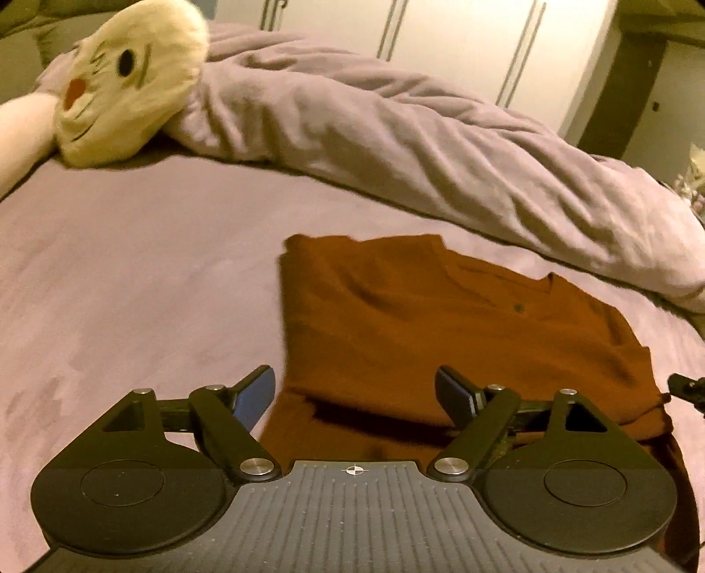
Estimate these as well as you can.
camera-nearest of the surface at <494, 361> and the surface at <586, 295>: The surface at <494, 361>.
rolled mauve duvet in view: Yes.
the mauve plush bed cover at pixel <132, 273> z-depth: 0.247 m.
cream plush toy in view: Yes.
